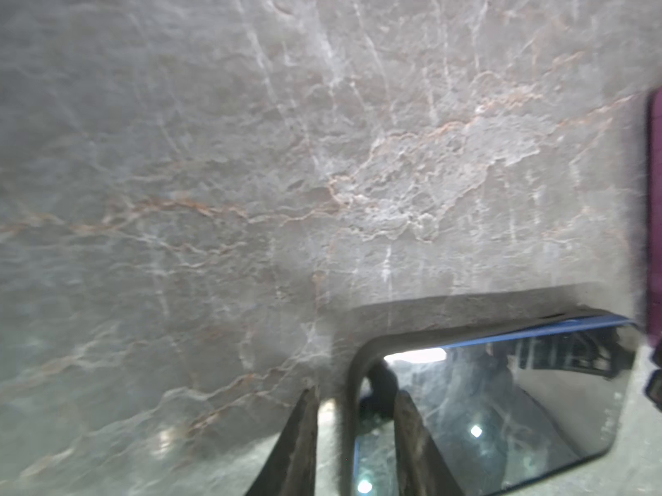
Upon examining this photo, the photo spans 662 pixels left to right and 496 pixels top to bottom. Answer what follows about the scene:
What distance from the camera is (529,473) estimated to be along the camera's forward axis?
12.0 centimetres

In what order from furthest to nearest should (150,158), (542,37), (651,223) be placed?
(651,223), (542,37), (150,158)

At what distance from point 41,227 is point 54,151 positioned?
0.71 inches

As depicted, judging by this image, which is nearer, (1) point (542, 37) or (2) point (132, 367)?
(2) point (132, 367)

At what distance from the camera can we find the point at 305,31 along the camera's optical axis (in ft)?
0.281

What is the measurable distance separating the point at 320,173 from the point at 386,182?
0.024 m

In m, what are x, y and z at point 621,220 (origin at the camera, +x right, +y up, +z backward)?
(0.156, 0.014, -0.134)

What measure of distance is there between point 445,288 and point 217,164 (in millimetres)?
93

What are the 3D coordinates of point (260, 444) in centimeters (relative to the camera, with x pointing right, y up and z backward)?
(-2.3, -6.3, -9.8)

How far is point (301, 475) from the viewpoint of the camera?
0.075 m

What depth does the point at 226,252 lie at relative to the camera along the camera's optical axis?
8.8cm

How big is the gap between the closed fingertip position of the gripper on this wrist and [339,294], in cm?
3.5

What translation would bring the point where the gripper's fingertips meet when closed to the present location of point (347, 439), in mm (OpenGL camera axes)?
(-2, -17, -9)

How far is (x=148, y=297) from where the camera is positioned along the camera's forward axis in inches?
3.32

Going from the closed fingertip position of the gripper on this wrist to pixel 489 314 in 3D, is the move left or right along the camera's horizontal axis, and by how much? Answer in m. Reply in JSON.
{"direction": "right", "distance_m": 0.062}

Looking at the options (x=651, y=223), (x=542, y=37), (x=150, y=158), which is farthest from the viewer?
(x=651, y=223)

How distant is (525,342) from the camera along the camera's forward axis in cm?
10.6

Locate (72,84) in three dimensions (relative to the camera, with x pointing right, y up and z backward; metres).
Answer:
(-0.063, 0.038, -0.075)

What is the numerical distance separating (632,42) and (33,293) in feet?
0.825

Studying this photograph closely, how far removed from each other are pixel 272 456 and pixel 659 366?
0.654 ft

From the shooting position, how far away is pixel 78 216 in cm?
7.8

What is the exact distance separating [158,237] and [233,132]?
0.035 m

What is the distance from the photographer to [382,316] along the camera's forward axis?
10.4cm

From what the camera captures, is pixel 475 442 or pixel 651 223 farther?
pixel 651 223

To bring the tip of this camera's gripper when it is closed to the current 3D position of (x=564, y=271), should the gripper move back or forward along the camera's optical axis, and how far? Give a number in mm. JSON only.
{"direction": "forward", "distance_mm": 32}

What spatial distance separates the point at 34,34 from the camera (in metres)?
0.072

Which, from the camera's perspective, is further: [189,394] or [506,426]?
[506,426]
